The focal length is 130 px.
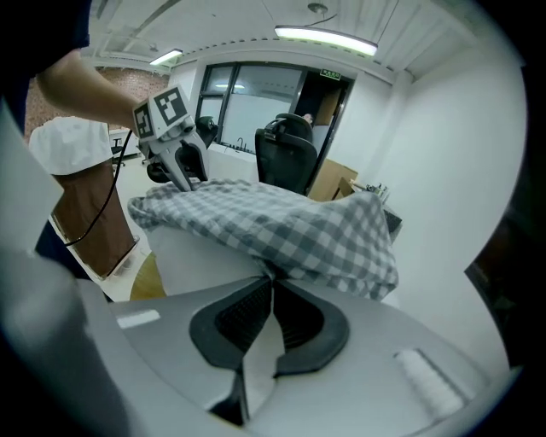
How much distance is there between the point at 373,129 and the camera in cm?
155.8

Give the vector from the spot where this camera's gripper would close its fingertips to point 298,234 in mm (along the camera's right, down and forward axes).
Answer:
(28, -36, 1)

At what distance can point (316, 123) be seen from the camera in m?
2.52

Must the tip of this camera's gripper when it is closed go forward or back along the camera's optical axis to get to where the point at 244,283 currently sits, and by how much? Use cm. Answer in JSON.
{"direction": "back", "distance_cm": 2.1}

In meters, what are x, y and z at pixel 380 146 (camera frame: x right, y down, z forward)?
(1.595, -1.006, 1.457)

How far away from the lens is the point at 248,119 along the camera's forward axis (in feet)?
8.04

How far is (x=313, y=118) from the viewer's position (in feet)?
8.12

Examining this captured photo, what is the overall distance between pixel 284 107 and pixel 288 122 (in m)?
2.27

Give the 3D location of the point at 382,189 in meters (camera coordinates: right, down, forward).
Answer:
(1.332, -0.304, 1.288)

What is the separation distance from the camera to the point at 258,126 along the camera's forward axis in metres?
2.47

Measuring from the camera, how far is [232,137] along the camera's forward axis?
2.74 metres

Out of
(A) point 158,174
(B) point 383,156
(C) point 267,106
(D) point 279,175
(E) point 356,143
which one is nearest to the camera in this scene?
(D) point 279,175

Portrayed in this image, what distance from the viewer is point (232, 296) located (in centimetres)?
6.6

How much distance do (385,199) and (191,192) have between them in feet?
6.02

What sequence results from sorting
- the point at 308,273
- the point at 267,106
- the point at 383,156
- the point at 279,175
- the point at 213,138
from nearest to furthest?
the point at 308,273
the point at 279,175
the point at 213,138
the point at 383,156
the point at 267,106

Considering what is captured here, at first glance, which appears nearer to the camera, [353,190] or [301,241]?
[301,241]

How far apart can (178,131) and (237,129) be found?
311.5cm

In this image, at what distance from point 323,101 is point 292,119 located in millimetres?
2784

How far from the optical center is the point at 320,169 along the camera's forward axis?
2.15 m

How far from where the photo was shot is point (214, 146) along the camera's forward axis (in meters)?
2.52

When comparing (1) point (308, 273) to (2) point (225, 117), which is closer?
(1) point (308, 273)

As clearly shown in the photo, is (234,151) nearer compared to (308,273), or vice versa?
(308,273)

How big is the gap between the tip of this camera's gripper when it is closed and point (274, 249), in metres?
0.02

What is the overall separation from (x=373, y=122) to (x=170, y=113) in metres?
2.61

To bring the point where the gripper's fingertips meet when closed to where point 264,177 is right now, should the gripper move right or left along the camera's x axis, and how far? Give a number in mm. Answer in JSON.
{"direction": "left", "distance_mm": 60}

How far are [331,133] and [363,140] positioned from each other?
2.083 ft

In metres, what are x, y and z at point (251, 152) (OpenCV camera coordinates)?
(-0.514, -1.402, 2.749)
